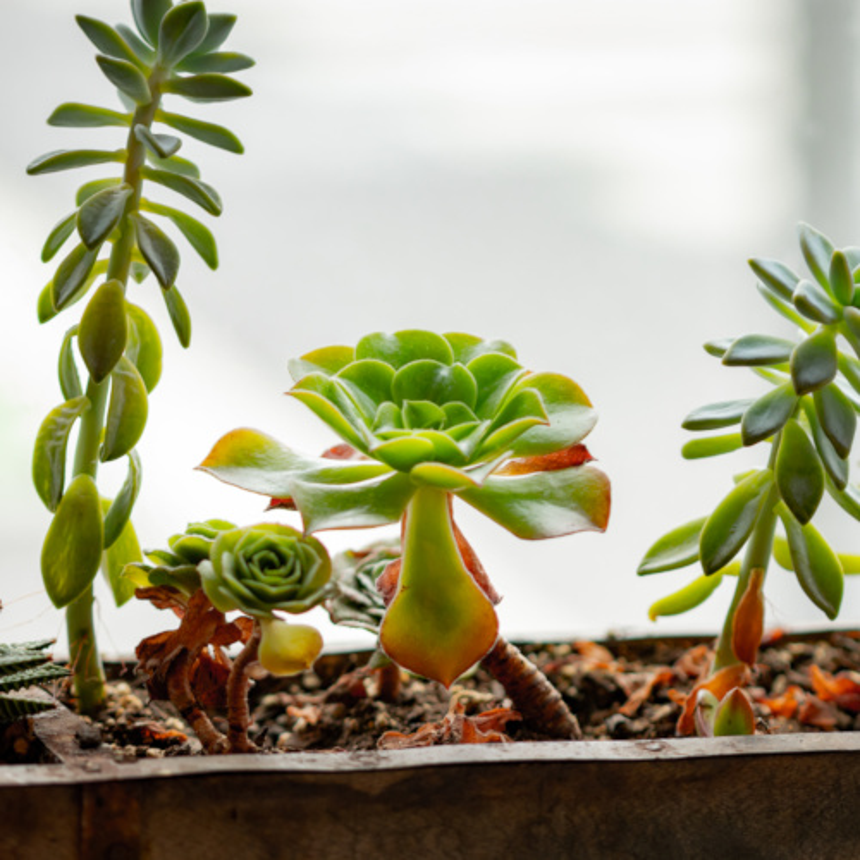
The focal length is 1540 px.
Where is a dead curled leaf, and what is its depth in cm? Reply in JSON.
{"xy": [454, 730], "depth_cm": 39.9}
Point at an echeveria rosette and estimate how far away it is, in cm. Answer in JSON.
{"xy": [425, 465], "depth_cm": 36.5}
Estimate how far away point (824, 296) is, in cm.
39.7
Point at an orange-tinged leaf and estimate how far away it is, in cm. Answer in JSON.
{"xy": [436, 599], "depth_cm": 37.6}
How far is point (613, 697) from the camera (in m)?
0.48
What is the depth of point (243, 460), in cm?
39.5
